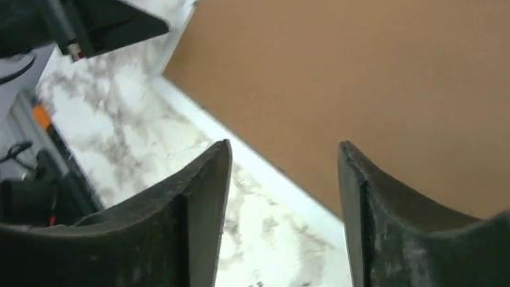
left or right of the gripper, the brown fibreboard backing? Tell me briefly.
I'd say right.
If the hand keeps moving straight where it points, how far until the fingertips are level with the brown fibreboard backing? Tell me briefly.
Close to 138 millimeters.
